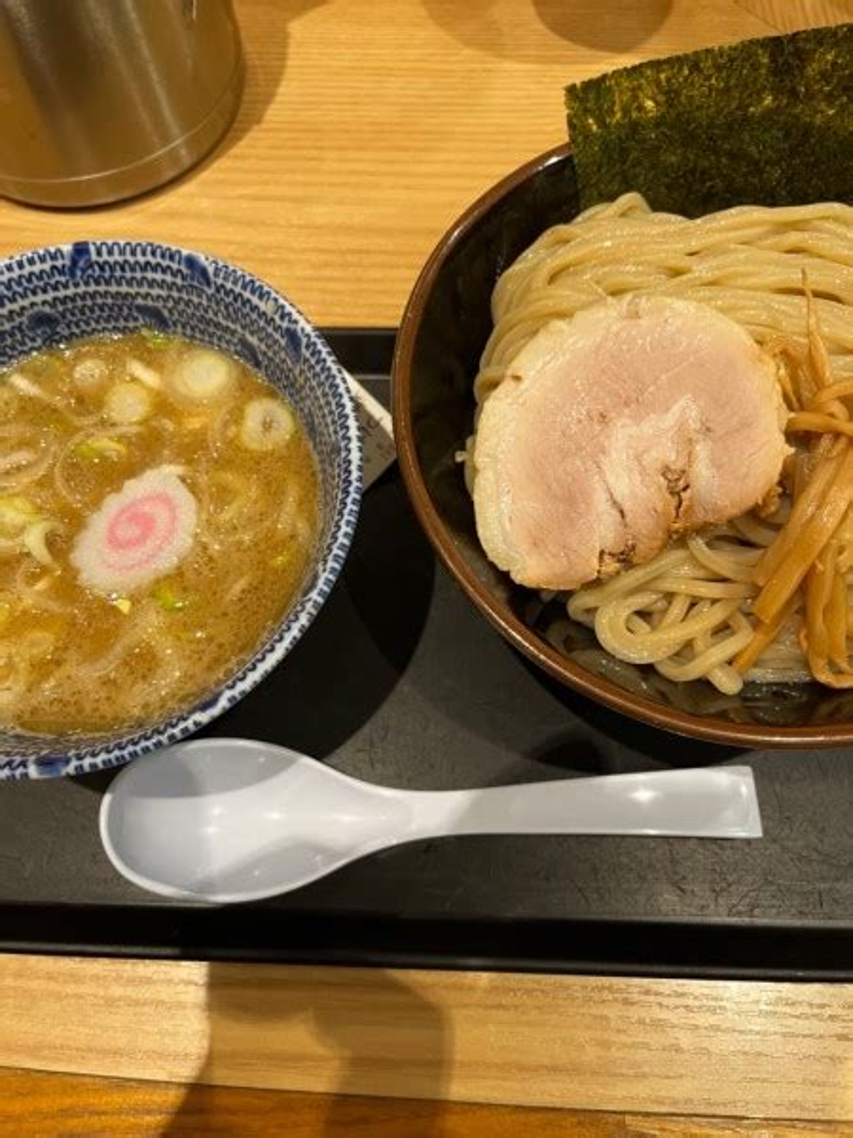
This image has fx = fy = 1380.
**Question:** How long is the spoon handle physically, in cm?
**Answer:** It's about 8.3 cm long.

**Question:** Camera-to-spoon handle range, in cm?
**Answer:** 33.7 cm from the camera.

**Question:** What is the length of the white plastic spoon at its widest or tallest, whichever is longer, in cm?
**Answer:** Probably 16.2 cm.

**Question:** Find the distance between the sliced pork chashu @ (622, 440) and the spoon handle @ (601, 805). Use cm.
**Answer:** About 9.1 cm.

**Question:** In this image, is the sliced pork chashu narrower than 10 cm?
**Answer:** yes

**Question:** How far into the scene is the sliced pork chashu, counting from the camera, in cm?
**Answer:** About 34.9 cm.

